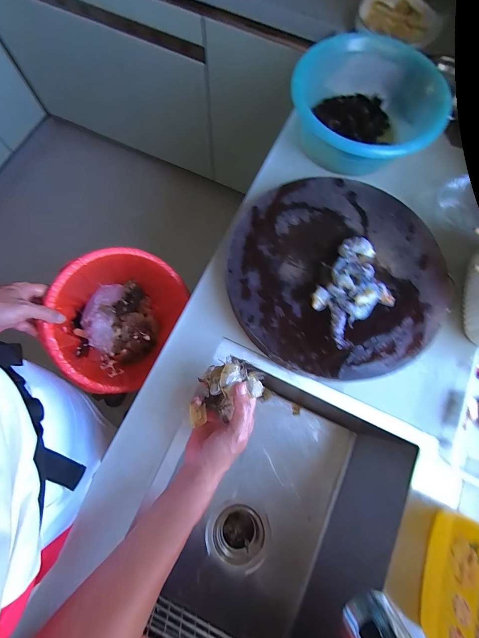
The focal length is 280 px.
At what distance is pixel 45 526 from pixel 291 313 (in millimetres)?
422

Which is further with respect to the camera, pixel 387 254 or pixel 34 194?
pixel 34 194

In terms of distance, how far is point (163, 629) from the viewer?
41.6 centimetres

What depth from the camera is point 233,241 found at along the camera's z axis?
19.15 inches

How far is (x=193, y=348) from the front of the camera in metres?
0.497

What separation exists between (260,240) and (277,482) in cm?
53.6

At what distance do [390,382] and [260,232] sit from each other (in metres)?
0.387

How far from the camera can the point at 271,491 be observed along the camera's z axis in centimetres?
63.7

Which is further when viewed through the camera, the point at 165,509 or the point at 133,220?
the point at 133,220

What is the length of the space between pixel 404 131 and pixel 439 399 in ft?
1.825

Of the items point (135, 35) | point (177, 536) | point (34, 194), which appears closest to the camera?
point (177, 536)

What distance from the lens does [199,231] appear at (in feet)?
6.215

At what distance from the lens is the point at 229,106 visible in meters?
1.161

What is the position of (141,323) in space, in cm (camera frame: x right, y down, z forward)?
(-23.8, 1.1, 67.1)

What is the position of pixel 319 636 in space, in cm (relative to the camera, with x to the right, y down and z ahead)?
(14.4, 57.3, 51.2)

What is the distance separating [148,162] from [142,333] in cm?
147.9

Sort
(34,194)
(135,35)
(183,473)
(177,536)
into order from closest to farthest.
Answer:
(177,536) → (183,473) → (135,35) → (34,194)

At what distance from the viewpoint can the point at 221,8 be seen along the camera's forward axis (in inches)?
30.13

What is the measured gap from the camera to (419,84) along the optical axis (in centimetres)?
62.3

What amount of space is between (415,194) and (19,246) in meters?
1.892

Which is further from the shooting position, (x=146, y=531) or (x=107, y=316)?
(x=107, y=316)

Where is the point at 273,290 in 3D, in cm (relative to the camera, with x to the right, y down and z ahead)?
(5.7, -4.7, 46.8)

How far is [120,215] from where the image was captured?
1744mm
